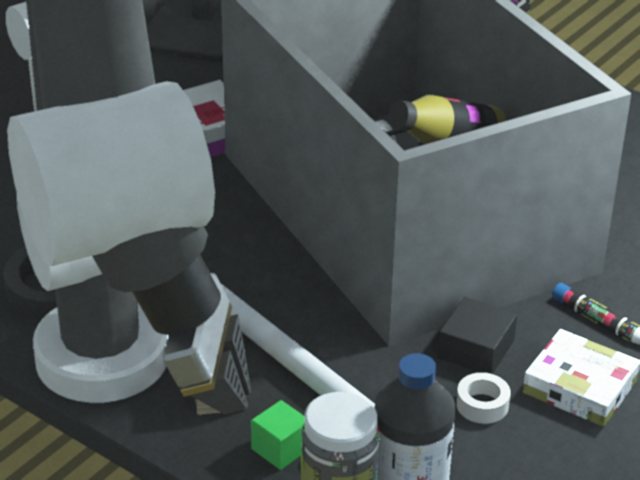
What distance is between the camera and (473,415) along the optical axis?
4.625ft

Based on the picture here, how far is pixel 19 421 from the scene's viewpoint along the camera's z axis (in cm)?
266.3

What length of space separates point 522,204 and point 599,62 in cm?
229.8

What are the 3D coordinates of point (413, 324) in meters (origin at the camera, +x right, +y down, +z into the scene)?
(0.092, 0.084, 1.497)

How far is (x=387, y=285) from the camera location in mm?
1461

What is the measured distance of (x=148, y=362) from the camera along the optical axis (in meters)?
1.426

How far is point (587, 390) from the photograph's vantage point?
4.627 feet

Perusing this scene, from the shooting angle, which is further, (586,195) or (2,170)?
(2,170)

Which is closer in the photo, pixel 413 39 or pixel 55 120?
pixel 55 120

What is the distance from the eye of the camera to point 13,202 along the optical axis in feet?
5.522

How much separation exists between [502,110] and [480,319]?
11.46 inches

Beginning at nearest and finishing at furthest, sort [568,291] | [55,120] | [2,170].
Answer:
[55,120] < [568,291] < [2,170]

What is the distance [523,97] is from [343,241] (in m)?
0.263

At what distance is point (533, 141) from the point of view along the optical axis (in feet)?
4.709

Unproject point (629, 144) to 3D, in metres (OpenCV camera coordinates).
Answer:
(0.367, -0.113, 1.794)

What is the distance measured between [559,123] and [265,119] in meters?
0.341

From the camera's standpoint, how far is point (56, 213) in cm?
92.0

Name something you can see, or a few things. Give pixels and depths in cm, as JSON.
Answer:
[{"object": "bottle", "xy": [442, 117], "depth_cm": 157.4}, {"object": "box", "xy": [477, 336], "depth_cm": 145.6}]
